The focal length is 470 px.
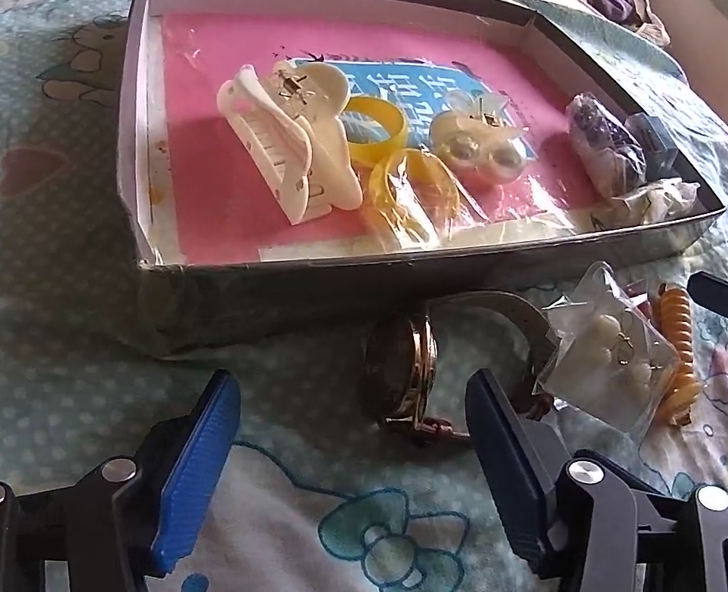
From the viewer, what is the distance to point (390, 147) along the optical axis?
178mm

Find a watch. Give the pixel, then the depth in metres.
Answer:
(411,367), 0.123 metres

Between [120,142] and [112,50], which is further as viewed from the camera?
[112,50]

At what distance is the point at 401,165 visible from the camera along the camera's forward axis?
0.174m

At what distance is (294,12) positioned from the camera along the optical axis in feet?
0.837

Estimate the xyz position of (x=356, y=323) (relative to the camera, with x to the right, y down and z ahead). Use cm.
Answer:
(-0.2, 0.9, 14.9)

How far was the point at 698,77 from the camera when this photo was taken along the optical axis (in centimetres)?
128.5

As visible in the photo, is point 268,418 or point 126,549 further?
point 268,418

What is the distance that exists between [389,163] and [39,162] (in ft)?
0.458

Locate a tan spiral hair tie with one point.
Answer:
[683,355]

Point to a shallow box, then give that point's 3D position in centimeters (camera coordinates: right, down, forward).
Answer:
(319,288), at (-1.1, -0.2, 11.8)

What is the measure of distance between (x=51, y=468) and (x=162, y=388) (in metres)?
0.041

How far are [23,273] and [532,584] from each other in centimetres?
19.3

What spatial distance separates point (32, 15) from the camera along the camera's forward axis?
195 mm

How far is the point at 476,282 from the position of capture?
14.9 centimetres

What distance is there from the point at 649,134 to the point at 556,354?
167 millimetres

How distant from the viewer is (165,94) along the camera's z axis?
184 mm

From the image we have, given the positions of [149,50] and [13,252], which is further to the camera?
[149,50]

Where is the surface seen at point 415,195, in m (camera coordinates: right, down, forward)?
(0.020, -0.038, 0.171)

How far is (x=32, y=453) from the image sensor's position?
0.097 meters
